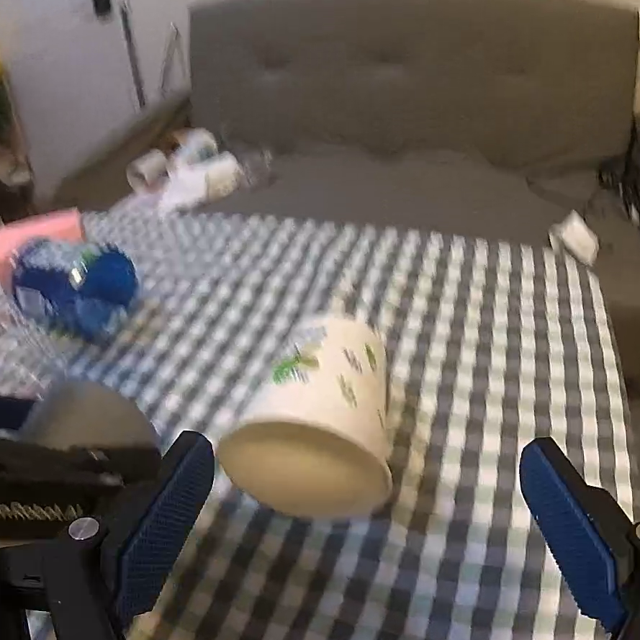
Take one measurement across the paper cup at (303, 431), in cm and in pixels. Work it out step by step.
Actual size: about 9.3 cm
Edge pixels: (302, 324), (305, 517)
Apparent size = sqrt((305 - 302)^2 + (517 - 324)^2) = 193 px
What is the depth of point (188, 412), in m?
0.243
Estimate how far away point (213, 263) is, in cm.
35.5
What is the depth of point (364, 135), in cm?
103.5
